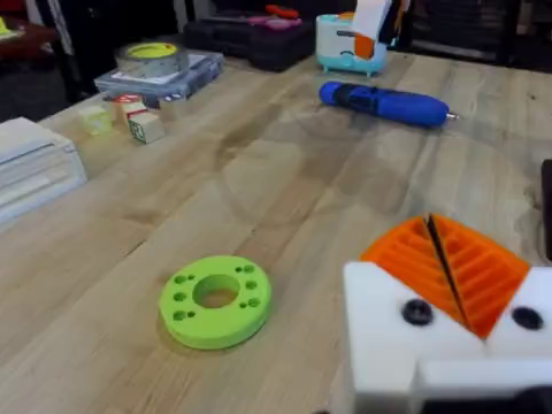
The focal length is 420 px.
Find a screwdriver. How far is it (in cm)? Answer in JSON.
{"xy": [411, 108], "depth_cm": 61.7}
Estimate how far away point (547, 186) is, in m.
0.51
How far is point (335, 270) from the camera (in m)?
0.39
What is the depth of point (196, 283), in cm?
35.0
